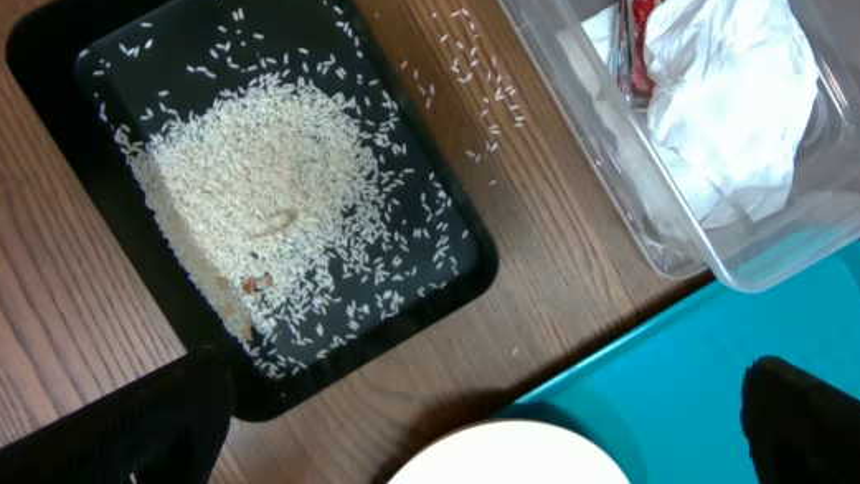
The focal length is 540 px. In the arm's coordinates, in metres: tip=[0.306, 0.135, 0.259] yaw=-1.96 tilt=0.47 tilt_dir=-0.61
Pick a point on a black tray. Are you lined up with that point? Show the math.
Black tray: at (89, 20)
Going straight down, the gripper lands at: (445, 241)
Offset right in the picture ≈ -0.220 m
Offset up in the picture ≈ 0.136 m
Picture right, in the arm's axes = (cos(yaw), sin(yaw)) = (cos(-1.96), sin(-1.96)) = (-0.379, -0.925)
Picture up, in the arm's axes = (-sin(yaw), cos(yaw)) = (0.925, -0.379)
Move = offset right * picture right + offset up * picture up = -0.220 * (-0.379, -0.925) + 0.136 * (0.925, -0.379) = (0.209, 0.152) m
Goal = tip + move = (0.306, 0.135) + (0.209, 0.152) = (0.515, 0.287) m
Length of the move = sqrt(0.209^2 + 0.152^2) = 0.258 m
Lined up (within 0.02 m)? 0.258 >= 0.02, so no
